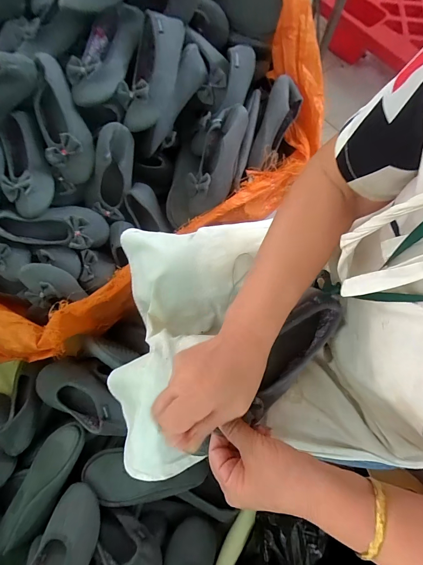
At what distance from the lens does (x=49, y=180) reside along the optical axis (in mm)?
673

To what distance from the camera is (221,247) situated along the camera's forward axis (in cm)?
43.8

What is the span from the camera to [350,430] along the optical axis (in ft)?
1.199

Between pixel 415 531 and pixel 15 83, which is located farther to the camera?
pixel 15 83

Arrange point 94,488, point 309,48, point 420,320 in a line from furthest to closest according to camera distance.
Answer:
point 309,48
point 94,488
point 420,320

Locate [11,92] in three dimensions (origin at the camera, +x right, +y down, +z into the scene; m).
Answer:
(-0.406, -0.387, 0.623)

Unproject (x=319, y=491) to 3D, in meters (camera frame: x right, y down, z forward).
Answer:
(0.090, 0.175, 0.257)

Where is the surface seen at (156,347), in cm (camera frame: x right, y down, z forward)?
(-7.2, 8.4, 40.1)

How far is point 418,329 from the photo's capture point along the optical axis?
0.237m

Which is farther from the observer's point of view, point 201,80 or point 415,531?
point 201,80

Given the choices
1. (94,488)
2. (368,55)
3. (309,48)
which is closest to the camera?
(94,488)

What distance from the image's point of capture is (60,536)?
548mm

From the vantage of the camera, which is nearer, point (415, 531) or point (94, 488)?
point (415, 531)

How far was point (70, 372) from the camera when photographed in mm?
667

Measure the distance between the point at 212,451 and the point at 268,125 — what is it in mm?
648

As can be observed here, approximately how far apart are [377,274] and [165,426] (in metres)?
0.217

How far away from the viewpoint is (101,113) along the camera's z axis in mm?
652

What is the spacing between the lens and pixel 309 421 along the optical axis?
14.63 inches

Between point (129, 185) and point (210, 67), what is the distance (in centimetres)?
31.8

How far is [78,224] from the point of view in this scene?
2.233 feet

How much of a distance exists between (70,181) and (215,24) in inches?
19.73

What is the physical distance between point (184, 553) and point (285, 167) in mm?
797

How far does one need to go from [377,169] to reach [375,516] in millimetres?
287
